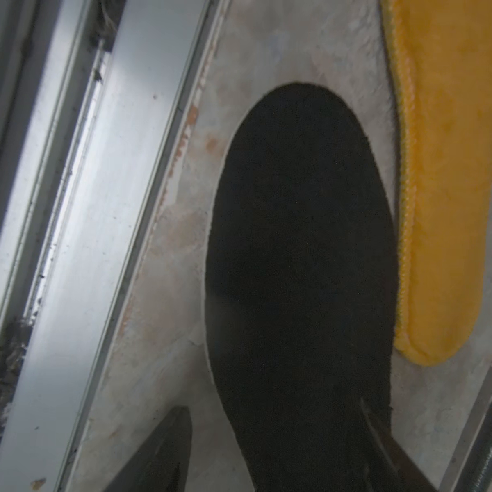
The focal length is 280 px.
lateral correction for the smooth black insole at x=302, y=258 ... right
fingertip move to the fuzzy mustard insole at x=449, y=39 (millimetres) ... right by 72, up by 113, forward by 74
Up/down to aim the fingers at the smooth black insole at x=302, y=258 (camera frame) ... up
